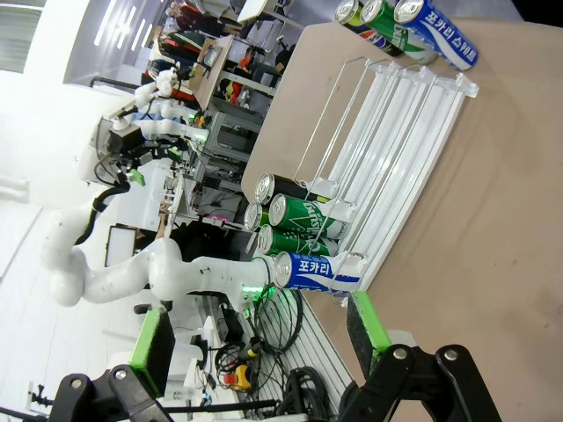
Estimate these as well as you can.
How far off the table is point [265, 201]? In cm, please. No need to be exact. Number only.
14
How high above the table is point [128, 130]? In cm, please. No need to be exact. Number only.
39
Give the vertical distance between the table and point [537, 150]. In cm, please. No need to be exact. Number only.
0
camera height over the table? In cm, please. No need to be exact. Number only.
37
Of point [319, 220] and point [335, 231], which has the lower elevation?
point [335, 231]
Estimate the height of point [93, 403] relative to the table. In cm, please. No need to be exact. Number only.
37
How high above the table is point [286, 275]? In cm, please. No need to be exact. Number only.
14
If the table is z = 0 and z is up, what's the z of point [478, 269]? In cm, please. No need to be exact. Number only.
0
